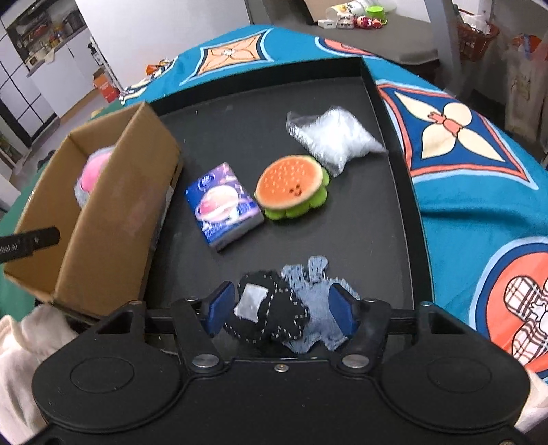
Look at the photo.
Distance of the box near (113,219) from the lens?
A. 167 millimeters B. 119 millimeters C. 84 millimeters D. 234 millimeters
A.
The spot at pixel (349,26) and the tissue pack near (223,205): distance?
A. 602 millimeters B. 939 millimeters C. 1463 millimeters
A.
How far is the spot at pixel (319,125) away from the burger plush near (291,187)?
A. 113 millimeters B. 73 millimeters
B.
